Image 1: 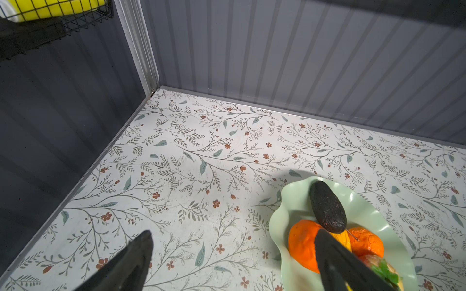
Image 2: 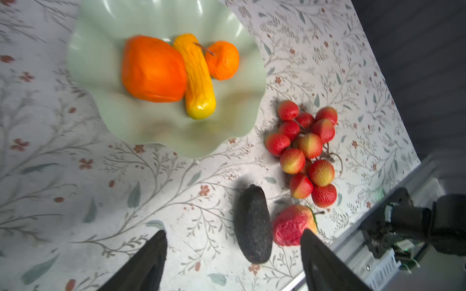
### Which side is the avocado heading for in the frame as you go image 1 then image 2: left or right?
left

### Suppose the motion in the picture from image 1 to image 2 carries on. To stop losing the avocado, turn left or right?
left

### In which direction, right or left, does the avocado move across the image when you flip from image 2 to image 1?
right

